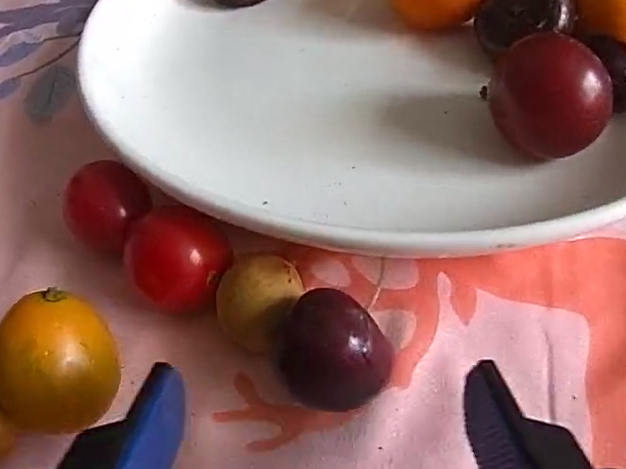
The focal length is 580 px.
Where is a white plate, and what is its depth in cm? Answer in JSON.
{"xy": [237, 101], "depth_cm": 21.4}
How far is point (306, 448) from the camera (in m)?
0.14
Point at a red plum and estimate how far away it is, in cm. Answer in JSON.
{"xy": [550, 95], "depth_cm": 16.1}
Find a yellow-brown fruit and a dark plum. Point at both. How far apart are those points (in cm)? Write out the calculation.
Yellow-brown fruit: at (258, 298), depth: about 14.5 cm
Dark plum: at (333, 352), depth: about 13.2 cm
Gap across the image: about 2.2 cm
Depth gap = 14.5 - 13.2 = 1.3 cm
Straight-line distance = sqrt(gap across the image^2 + depth gap^2) = sqrt(2.2^2 + 1.3^2) = 2.6 cm
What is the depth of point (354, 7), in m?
0.25
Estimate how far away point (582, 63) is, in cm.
15.9
